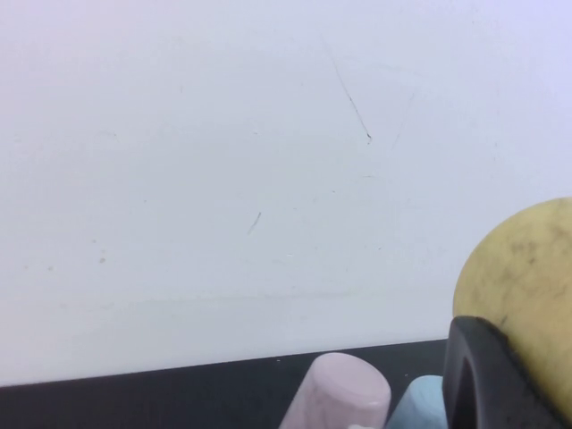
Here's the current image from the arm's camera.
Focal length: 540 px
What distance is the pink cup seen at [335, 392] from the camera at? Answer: 387 mm.
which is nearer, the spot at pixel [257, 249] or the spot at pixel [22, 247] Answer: The spot at pixel [22, 247].
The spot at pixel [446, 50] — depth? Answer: 607 mm.
